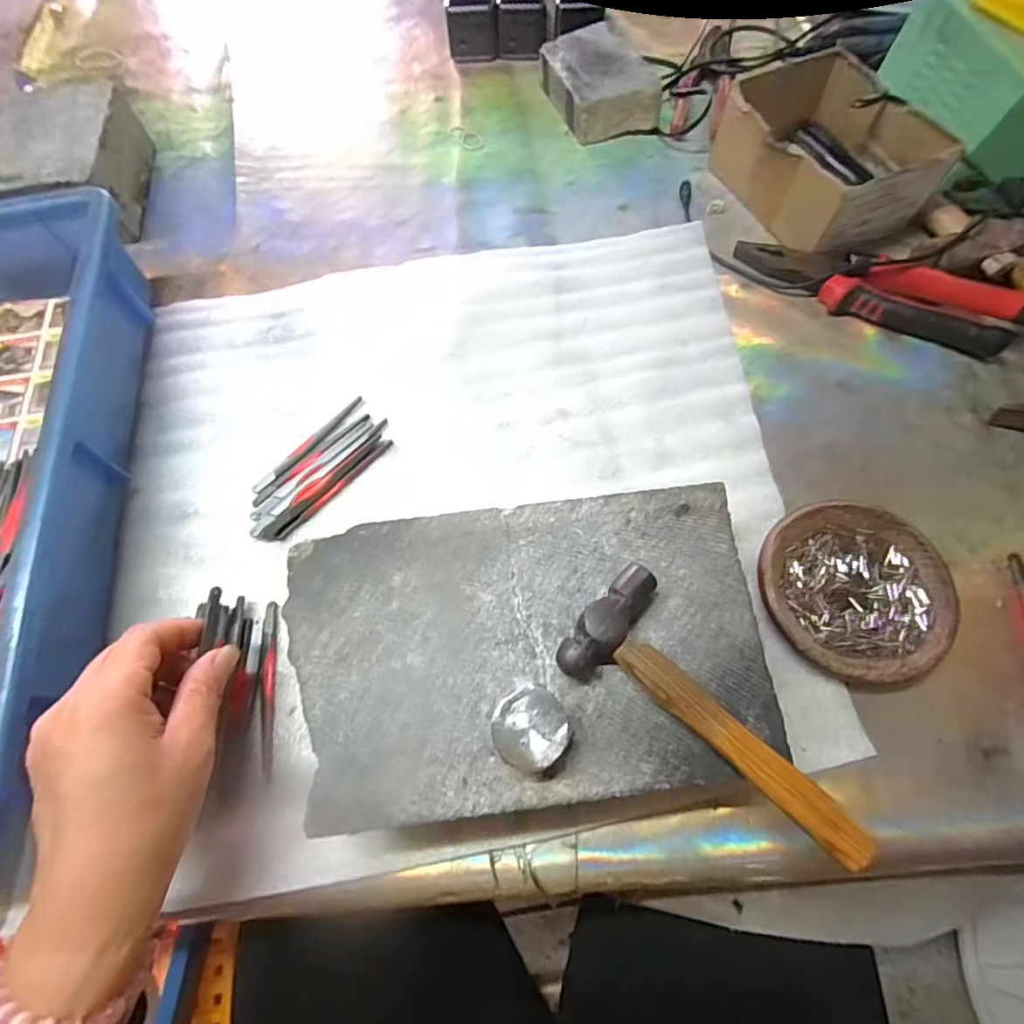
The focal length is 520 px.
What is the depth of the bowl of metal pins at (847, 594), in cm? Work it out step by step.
Edge pixels: (761, 594), (958, 596)
Real size across the line of sight ≈ 12.4 cm
Apparent size = √((958 - 761)² + (596 - 594)²) = 197 px
Distance = focal length · real size / apparent size = 520 · 12.4 / 197 = 32.7 cm
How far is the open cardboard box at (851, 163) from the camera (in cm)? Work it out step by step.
Edge pixels: (733, 82), (909, 223)
Real size across the line of sight ≈ 19.9 cm
Apparent size = √((909 - 733)² + (223 - 82)²) = 226 px
Distance = focal length · real size / apparent size = 520 · 19.9 / 226 = 45.8 cm
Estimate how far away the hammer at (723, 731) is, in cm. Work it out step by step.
Edge pixels: (591, 602), (860, 872)
Real size across the line of sight ≈ 17.6 cm
Apparent size = √((860 - 591)² + (872 - 602)²) = 381 px
Distance = focal length · real size / apparent size = 520 · 17.6 / 381 = 24.0 cm
